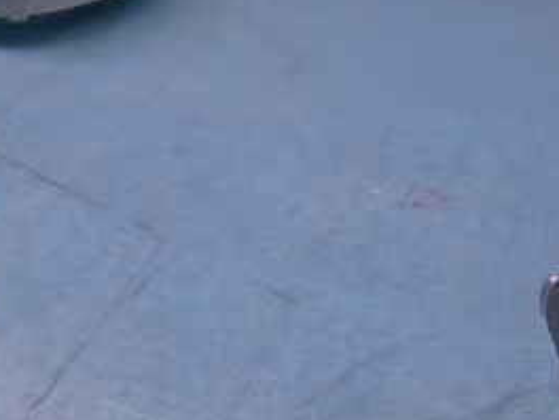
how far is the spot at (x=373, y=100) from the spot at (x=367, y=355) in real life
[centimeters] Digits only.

10.4

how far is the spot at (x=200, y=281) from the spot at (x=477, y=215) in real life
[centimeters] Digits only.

7.6

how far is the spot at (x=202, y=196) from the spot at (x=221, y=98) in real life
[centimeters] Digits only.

4.9

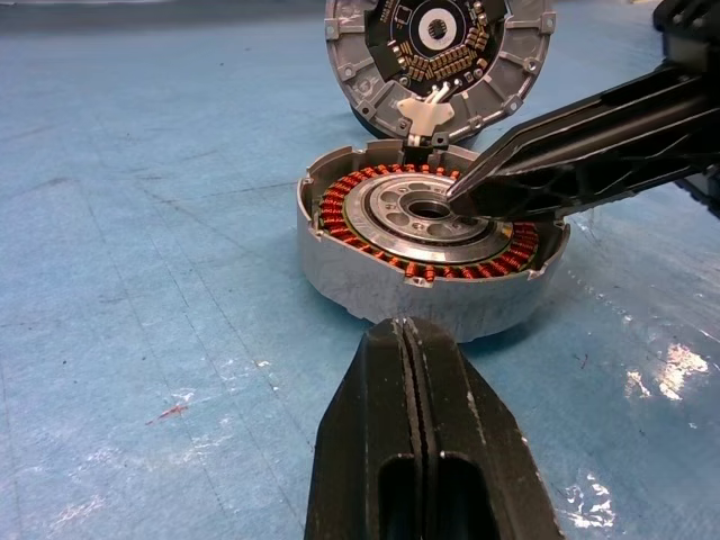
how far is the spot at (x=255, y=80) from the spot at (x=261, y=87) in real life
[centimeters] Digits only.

1.3

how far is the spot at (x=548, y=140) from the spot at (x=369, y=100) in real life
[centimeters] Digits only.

8.4

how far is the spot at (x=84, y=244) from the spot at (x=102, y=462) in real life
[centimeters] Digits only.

9.1

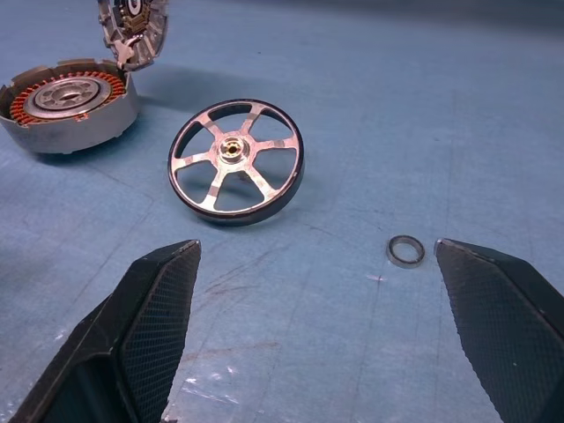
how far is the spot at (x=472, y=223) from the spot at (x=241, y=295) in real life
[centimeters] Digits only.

14.6

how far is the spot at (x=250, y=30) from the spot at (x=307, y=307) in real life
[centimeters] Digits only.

34.1

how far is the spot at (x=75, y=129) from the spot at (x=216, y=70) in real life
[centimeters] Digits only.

15.2

